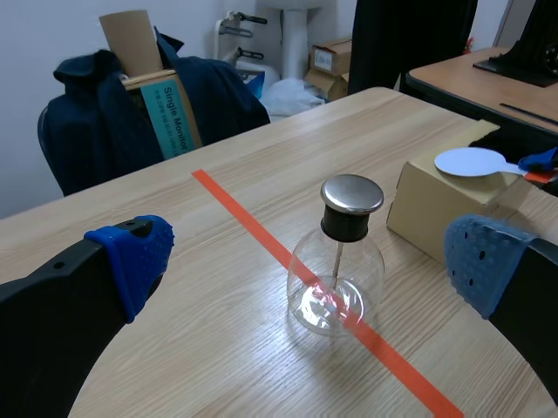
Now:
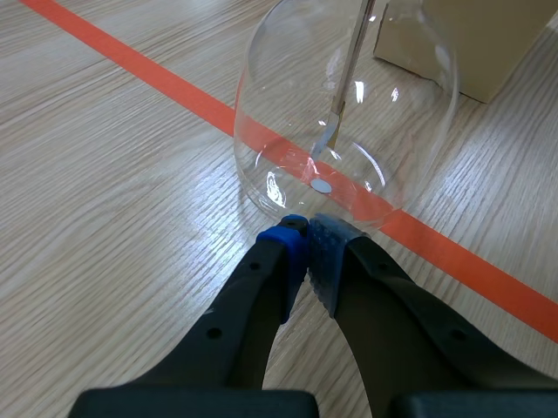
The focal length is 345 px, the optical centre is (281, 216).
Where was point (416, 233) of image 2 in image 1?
[375, 342]
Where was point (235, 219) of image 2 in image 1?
[283, 318]
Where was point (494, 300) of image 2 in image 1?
[407, 385]
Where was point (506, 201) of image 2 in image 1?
[437, 332]
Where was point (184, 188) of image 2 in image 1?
[262, 298]
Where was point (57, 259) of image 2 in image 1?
[202, 323]
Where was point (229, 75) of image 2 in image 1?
[296, 233]
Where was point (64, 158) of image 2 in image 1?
[209, 273]
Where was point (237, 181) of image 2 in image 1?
[287, 299]
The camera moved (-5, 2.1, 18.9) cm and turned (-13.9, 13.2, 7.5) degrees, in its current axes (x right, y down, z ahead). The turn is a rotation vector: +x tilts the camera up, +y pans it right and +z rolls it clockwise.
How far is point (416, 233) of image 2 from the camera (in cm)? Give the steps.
In image 1: (375, 342)
Lens distortion: small
With the camera's turn undone = (375, 342) rotated by (13.9, -13.2, -7.5) degrees = (299, 243)
Parallax in x = 299 − 416 = -117 px
Pixels from centre = 299 − 281 = 18 px
Depth = (focal length × move right − pixels from centre × move ahead) / parallax = (345 × (-5) − 18 × 18.9) / (-117) = (-1725 − 340.2) / (-117) = -2065.2 / (-117) = 17.7 cm
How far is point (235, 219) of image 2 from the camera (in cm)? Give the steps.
In image 1: (283, 318)
Lens distortion: small
With the camera's turn undone = (283, 318) rotated by (13.9, -13.2, -7.5) degrees = (211, 237)
Parallax in x = 211 − 235 = -24 px
Pixels from centre = 211 − 281 = -70 px
Depth = (focal length × move right − pixels from centre × move ahead) / parallax = (345 × (-5) − (-70) × 18.9) / (-24) = (-1725 − (-1323)) / (-24) = -402 / (-24) = 16.8 cm
